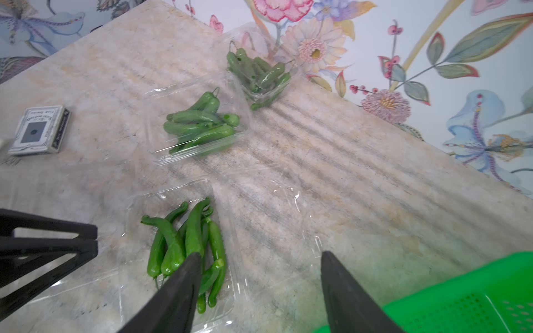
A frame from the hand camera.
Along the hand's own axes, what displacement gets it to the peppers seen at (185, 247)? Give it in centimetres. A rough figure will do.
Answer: The hand-frame displacement from the fingertips to the peppers seen at (185, 247) is 10 centimetres to the left, 11 centimetres down and 10 centimetres forward.
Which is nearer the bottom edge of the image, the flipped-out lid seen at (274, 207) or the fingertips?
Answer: The fingertips are closer to the bottom edge than the flipped-out lid seen at (274, 207).
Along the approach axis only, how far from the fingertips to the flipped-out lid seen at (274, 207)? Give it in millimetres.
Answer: Estimated 190 millimetres.
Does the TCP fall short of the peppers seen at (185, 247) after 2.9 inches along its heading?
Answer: Yes
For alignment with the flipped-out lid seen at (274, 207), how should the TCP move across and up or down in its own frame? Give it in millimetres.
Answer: To line the gripper up with the flipped-out lid seen at (274, 207) in its own frame, it should move 22 millimetres to the right and 123 millimetres down.
